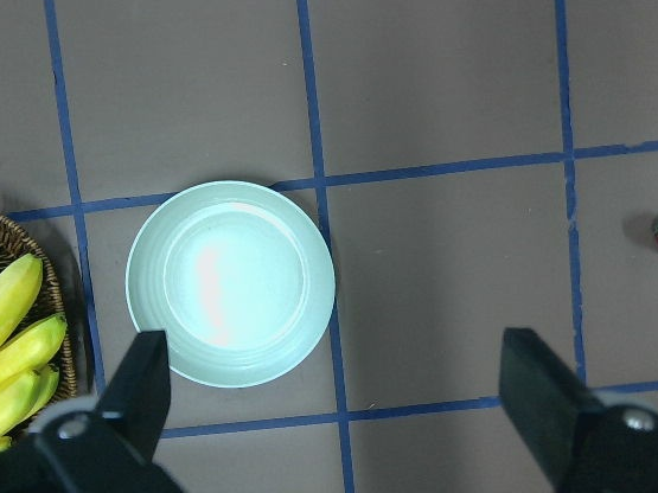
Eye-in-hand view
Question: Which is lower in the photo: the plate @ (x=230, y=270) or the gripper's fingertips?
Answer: The gripper's fingertips.

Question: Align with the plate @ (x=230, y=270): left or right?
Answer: Left.

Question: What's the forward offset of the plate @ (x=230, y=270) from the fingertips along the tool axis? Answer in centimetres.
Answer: About 36.0 centimetres.

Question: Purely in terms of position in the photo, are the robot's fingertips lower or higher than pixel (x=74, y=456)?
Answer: Higher.

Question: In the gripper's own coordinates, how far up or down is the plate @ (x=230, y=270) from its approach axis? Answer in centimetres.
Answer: 9.9 centimetres down.

